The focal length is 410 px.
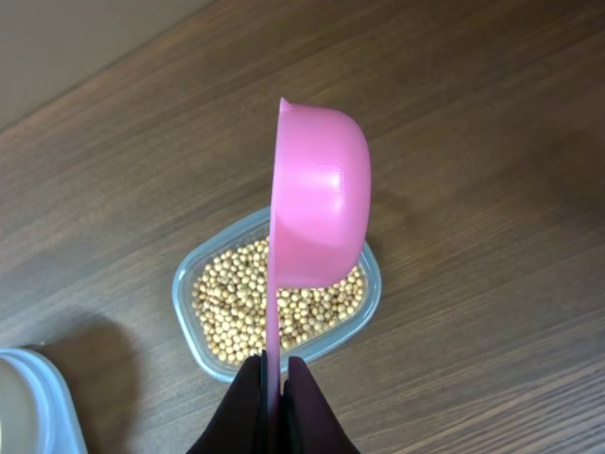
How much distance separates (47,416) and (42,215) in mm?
221

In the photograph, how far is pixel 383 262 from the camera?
0.38 meters

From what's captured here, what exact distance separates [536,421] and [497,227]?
0.16 m

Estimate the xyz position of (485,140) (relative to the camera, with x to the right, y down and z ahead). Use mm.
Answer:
(171, -81, 393)

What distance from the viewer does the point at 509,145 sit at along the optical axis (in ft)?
1.27

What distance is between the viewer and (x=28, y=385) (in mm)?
359

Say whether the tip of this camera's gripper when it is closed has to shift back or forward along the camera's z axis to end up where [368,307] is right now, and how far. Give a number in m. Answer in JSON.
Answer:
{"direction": "forward", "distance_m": 0.210}

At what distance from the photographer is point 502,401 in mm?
342

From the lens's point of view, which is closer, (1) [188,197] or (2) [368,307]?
(2) [368,307]

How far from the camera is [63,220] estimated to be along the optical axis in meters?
0.45

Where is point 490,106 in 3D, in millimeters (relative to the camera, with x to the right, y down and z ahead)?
(179, -115, 400)

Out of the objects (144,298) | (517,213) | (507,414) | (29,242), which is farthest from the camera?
(29,242)

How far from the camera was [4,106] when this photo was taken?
0.46 metres

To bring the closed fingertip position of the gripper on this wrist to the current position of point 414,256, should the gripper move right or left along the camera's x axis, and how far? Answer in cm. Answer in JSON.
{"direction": "right", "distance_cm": 10.7}

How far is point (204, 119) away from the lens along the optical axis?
447mm

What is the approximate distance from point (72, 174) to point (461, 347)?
44.7 cm

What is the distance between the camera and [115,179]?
447 mm

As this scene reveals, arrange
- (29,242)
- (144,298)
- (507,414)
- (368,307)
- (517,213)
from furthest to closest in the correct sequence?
(29,242) → (144,298) → (517,213) → (507,414) → (368,307)

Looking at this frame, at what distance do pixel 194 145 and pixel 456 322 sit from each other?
0.31 metres

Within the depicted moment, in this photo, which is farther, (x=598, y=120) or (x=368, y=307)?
(x=598, y=120)

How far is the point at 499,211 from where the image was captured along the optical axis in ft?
1.24

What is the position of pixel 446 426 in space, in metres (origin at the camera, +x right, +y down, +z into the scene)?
(0.119, 0.165, 0.344)

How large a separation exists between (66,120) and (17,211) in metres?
0.12

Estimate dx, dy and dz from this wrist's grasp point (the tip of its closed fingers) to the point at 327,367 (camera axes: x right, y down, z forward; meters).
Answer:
(0.028, 0.091, 0.274)

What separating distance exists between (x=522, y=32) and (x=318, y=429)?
0.47 m

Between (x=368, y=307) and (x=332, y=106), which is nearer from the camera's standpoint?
(x=368, y=307)

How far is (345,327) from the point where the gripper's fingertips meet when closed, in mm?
221
